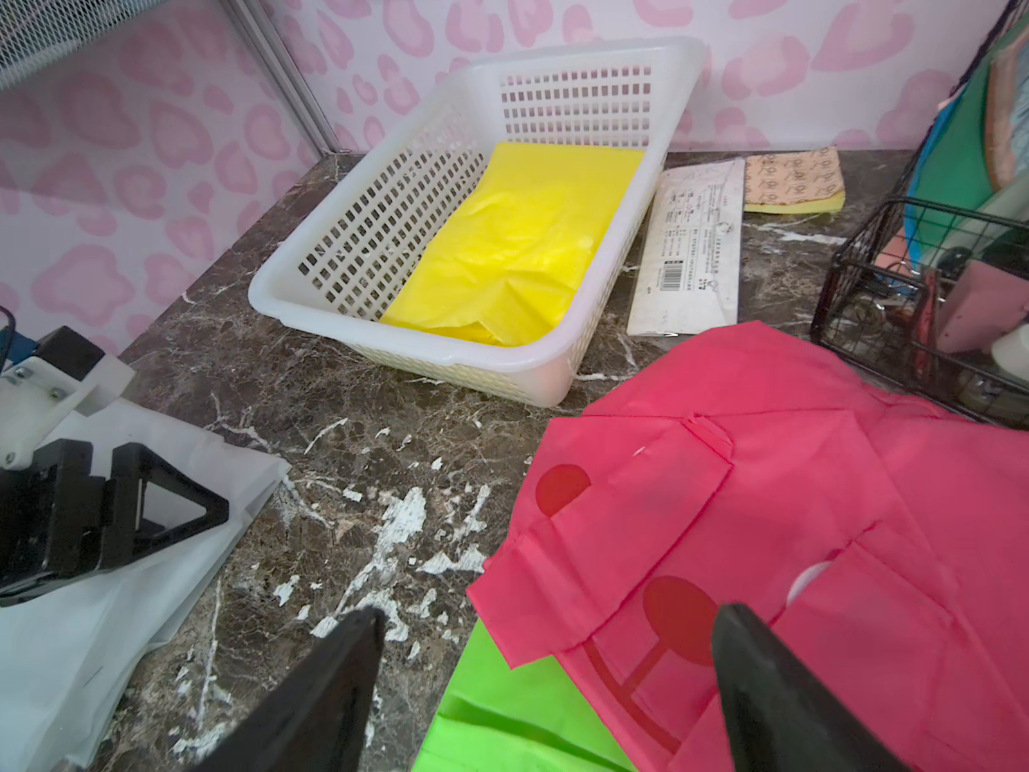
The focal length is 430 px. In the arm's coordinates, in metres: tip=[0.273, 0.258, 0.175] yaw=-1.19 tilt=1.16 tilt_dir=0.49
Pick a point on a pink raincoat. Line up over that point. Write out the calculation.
Pink raincoat: at (860, 501)
Where the gripper would land: (612, 700)
Gap right in the image ≈ 0.131 m
Gap up in the image ≈ 0.075 m
Image right, in the arm's axes = (cos(yaw), sin(yaw)) = (cos(-1.19), sin(-1.19)) = (0.372, -0.928)
Image up, in the arm's axes = (-sin(yaw), cos(yaw)) = (0.928, 0.372)
Move = gap right × image right + gap up × image up = 0.131 × (0.372, -0.928) + 0.075 × (0.928, 0.372) = (0.118, -0.094) m
Target = tip + move = (0.273, 0.258) + (0.118, -0.094) = (0.391, 0.164) m
Distance to move = √(0.118² + (-0.094)²) = 0.151 m
Lined up to begin with (within 0.02 m)? 0.151 ≥ 0.02, so no
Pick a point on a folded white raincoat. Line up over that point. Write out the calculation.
Folded white raincoat: at (58, 635)
Where the gripper would land: (612, 700)
Gap right in the image ≈ -0.345 m
Gap up in the image ≈ 0.036 m
Image right, in the arm's axes = (cos(yaw), sin(yaw)) = (cos(-1.19), sin(-1.19)) = (0.372, -0.928)
Image up, in the arm's axes = (-sin(yaw), cos(yaw)) = (0.928, 0.372)
Move = gap right × image right + gap up × image up = -0.345 × (0.372, -0.928) + 0.036 × (0.928, 0.372) = (-0.095, 0.334) m
Target = tip + move = (0.273, 0.258) + (-0.095, 0.334) = (0.178, 0.592) m
Distance to move = √((-0.095)² + 0.334²) = 0.347 m
Lined up to begin with (within 0.02 m)? 0.347 ≥ 0.02, so no
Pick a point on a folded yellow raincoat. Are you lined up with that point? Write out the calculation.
Folded yellow raincoat: at (521, 246)
Where the gripper would land: (612, 700)
Gap right in the image ≈ -0.044 m
Gap up in the image ≈ 0.303 m
Image right, in the arm's axes = (cos(yaw), sin(yaw)) = (cos(-1.19), sin(-1.19)) = (0.372, -0.928)
Image up, in the arm's axes = (-sin(yaw), cos(yaw)) = (0.928, 0.372)
Move = gap right × image right + gap up × image up = -0.044 × (0.372, -0.928) + 0.303 × (0.928, 0.372) = (0.265, 0.154) m
Target = tip + move = (0.273, 0.258) + (0.265, 0.154) = (0.538, 0.412) m
Distance to move = √(0.265² + 0.154²) = 0.306 m
Lined up (within 0.02 m)? 0.306 ≥ 0.02, so no
